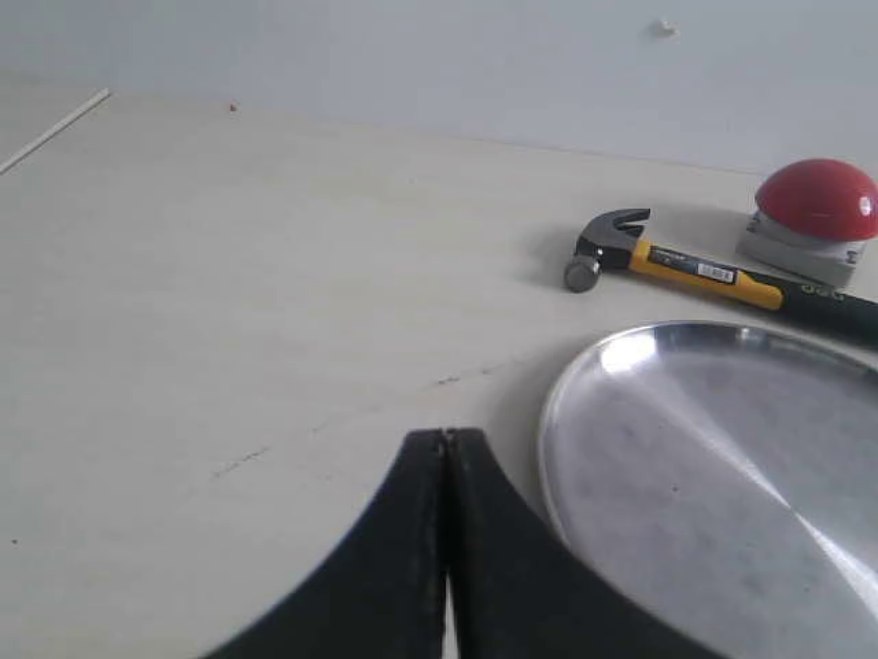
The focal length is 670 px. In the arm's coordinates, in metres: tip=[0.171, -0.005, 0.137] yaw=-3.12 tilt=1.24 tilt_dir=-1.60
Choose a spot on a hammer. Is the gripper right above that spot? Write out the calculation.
Hammer: pixel (714, 273)
Spot straight below the gripper: below the image
Error right in the image ≈ 0.220 m
Error up in the image ≈ 0.311 m
Image right, in the arm's axes = (cos(yaw), sin(yaw)) = (cos(-3.12), sin(-3.12)) = (-1.000, -0.022)
Image up, in the arm's axes = (-sin(yaw), cos(yaw)) = (0.022, -1.000)
Move = error right × image right + error up × image up = 0.220 × (-1.000, -0.022) + 0.311 × (0.022, -1.000) = (-0.213, -0.316) m
New position = tip + move = (0.171, -0.005) + (-0.213, -0.316) = (-0.042, -0.321) m
Length of the move = √((-0.213)² + (-0.316)²) = 0.381 m
Lined up (within 0.02 m)? 0.381 ≥ 0.02, so no
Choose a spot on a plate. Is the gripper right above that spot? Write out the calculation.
Plate: pixel (714, 479)
Spot straight below the gripper: below the image
Error right in the image ≈ 0.164 m
Error up in the image ≈ 0.136 m
Image right, in the arm's axes = (cos(yaw), sin(yaw)) = (cos(-3.12), sin(-3.12)) = (-1.000, -0.022)
Image up, in the arm's axes = (-sin(yaw), cos(yaw)) = (0.022, -1.000)
Move = error right × image right + error up × image up = 0.164 × (-1.000, -0.022) + 0.136 × (0.022, -1.000) = (-0.161, -0.140) m
New position = tip + move = (0.171, -0.005) + (-0.161, -0.140) = (0.010, -0.145) m
Length of the move = √((-0.161)² + (-0.140)²) = 0.213 m
Lined up (within 0.02 m)? 0.213 ≥ 0.02, so no
